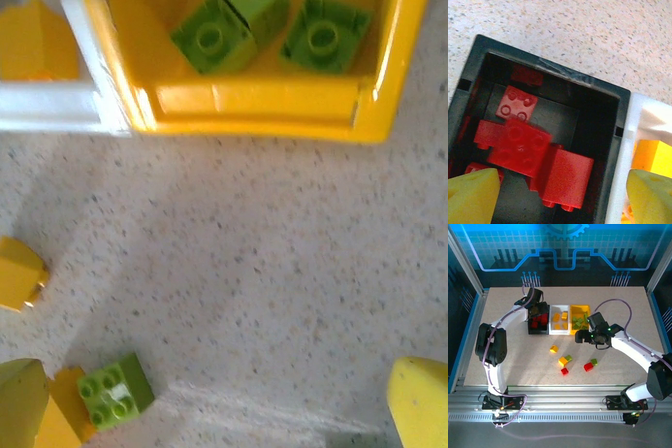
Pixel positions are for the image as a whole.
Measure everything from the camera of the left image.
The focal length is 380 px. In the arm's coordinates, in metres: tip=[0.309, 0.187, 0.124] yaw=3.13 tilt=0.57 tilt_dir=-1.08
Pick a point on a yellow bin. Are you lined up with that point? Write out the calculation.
Yellow bin: pixel (258, 102)
Going straight down, the gripper lands at: (278, 307)
Offset right in the image ≈ -0.001 m
Offset up in the image ≈ 0.095 m
Image right, in the arm's axes = (cos(yaw), sin(yaw)) = (cos(3.13), sin(3.13)) = (-1.000, 0.012)
Image up, in the arm's axes = (-sin(yaw), cos(yaw)) = (-0.012, -1.000)
Move = offset right · image right + offset up · image up = -0.001 · (-1.000, 0.012) + 0.095 · (-0.012, -1.000) = (0.000, -0.095) m
New position = tip + move = (0.309, 0.187) + (0.000, -0.095) = (0.309, 0.092) m
Length of the move = √(0.000² + (-0.095)²) = 0.095 m
Lined up (within 0.02 m)? 0.095 ≥ 0.02, so no
